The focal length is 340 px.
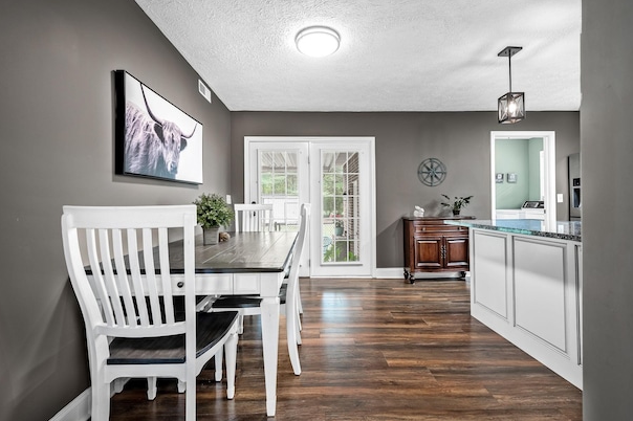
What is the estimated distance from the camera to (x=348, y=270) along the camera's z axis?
4.85m

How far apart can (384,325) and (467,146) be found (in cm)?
320

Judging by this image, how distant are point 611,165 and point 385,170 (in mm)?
4101

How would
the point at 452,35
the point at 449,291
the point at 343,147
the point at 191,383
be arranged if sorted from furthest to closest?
1. the point at 343,147
2. the point at 449,291
3. the point at 452,35
4. the point at 191,383

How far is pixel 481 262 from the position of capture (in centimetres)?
288

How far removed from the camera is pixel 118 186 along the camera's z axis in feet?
6.64

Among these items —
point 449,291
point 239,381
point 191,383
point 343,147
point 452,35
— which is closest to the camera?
point 191,383

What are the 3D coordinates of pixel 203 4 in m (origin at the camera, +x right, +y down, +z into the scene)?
(-0.76, -1.38, 2.26)

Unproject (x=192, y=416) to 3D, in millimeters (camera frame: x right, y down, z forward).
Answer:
(-485, 804, 1322)

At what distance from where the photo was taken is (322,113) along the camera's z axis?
4.80 m

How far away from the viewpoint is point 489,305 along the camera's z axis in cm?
276

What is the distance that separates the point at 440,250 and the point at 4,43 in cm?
438

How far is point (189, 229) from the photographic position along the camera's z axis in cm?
120

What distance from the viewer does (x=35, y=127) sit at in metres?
1.40

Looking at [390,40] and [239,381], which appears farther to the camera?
[390,40]

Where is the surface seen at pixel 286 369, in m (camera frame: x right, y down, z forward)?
(-0.19, 1.02, 2.16)

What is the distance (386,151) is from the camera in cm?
483

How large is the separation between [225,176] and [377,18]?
2824 mm

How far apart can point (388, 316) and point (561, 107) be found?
400 centimetres

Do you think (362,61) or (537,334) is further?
(362,61)

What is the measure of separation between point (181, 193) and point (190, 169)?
24 cm

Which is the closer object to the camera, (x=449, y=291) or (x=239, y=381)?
(x=239, y=381)

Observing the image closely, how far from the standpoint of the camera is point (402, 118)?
4.83m
